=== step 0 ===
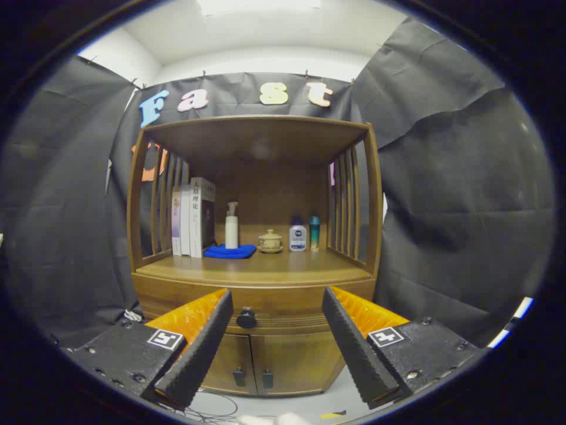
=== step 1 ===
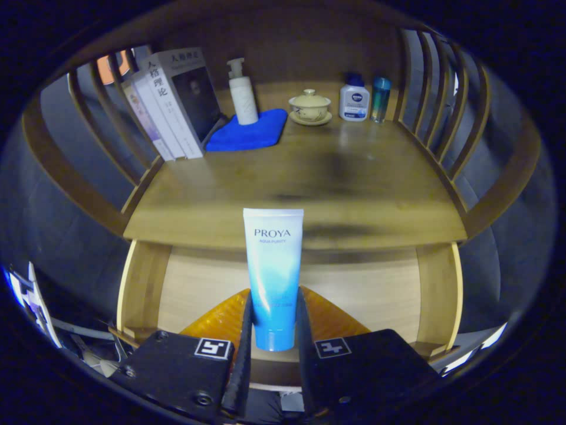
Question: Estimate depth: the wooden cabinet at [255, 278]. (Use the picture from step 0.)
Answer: 37 cm

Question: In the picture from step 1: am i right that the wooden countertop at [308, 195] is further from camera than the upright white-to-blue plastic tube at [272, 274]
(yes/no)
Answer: yes

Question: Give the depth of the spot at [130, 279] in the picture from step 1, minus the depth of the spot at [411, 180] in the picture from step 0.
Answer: -55 cm

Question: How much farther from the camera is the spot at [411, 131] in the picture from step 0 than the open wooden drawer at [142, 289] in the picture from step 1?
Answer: 45 cm

